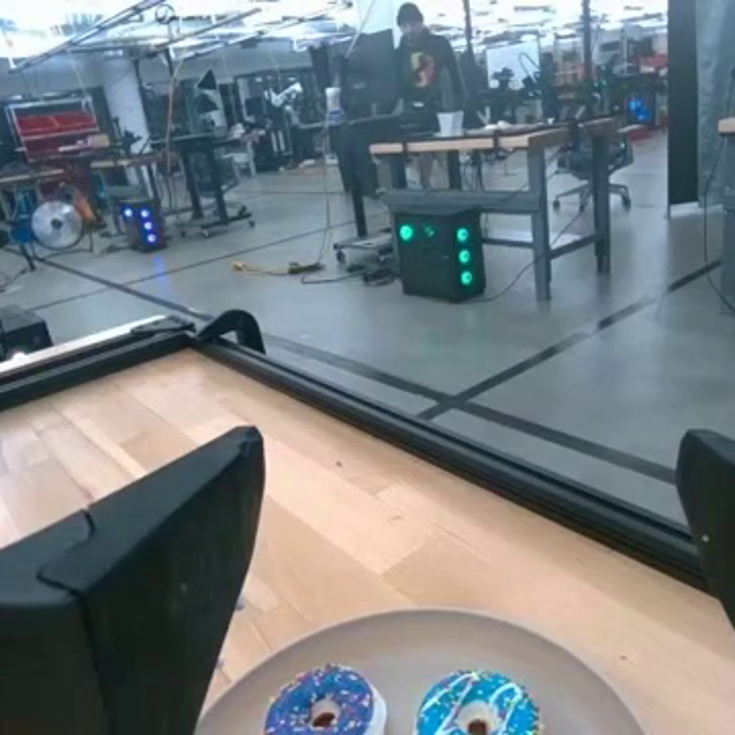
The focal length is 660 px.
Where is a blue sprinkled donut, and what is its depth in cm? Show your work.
Location: (329, 703)
Opposite edges: (274, 699), (380, 699)
Size in pixels = 380 − 274 = 106 px
Real size ≈ 4.5 cm
Depth = focal length × real size ÷ size in pixels = 660 × 4.5 ÷ 106 = 28.0 cm
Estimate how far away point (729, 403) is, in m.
2.207
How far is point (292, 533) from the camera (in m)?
0.420
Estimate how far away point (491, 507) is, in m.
0.415
